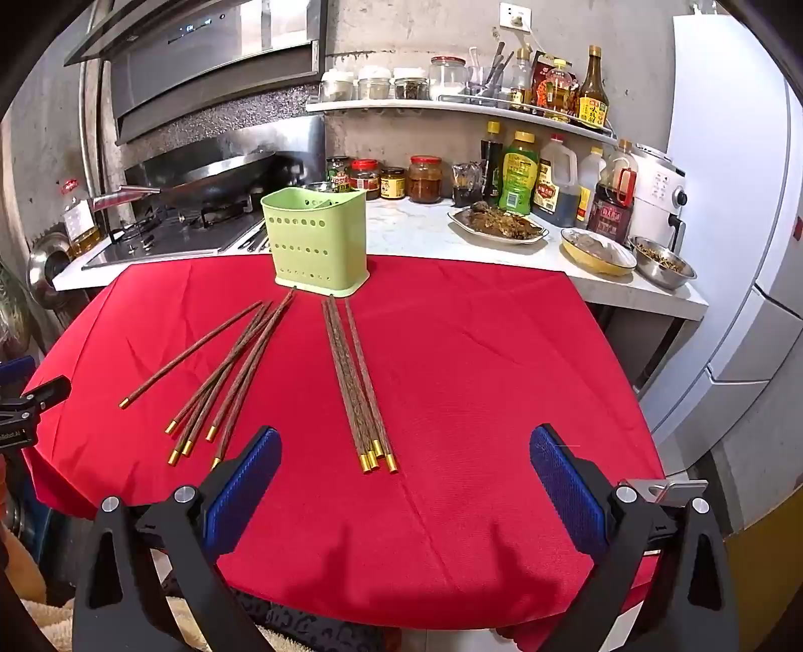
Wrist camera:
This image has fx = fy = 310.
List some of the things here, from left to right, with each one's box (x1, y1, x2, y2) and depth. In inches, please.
- black gas stove: [82, 199, 263, 269]; 26.6 in
- brown wooden chopstick: [182, 302, 271, 456]; 10.8 in
- brown wooden chopstick: [206, 290, 294, 442]; 13.7 in
- green plastic basket: [261, 187, 368, 297]; 14.9 in
- glass jar: [319, 68, 354, 102]; 22.2 in
- glass jar: [326, 156, 352, 192]; 29.7 in
- brown wooden chopstick: [345, 299, 398, 473]; 10.0 in
- glass jar: [349, 159, 380, 201]; 29.8 in
- glass jar: [357, 66, 391, 100]; 22.0 in
- glass jar: [380, 167, 406, 200]; 30.4 in
- glass jar: [393, 68, 429, 100]; 22.0 in
- glass jar: [408, 155, 442, 204]; 28.8 in
- plate of food: [448, 201, 548, 244]; 24.2 in
- green bottle: [498, 131, 539, 215]; 27.5 in
- plate of food: [561, 228, 636, 276]; 20.9 in
- yellow bowl: [561, 228, 636, 276]; 20.2 in

